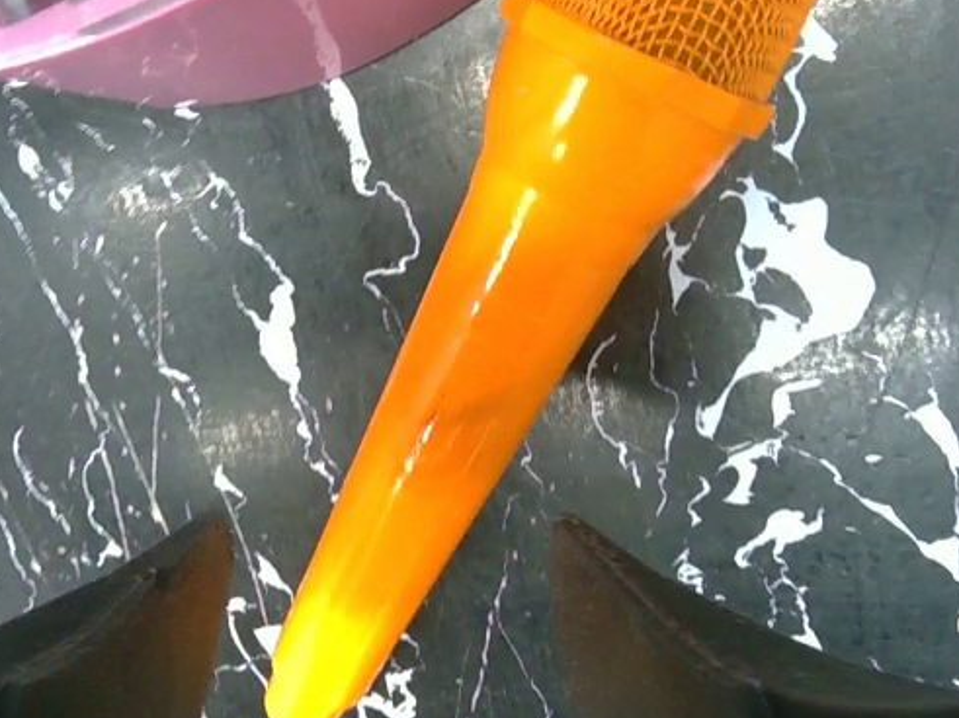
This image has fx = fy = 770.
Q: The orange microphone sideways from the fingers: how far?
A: right by 1.4 inches
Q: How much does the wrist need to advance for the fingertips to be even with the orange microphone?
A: 1.2 inches
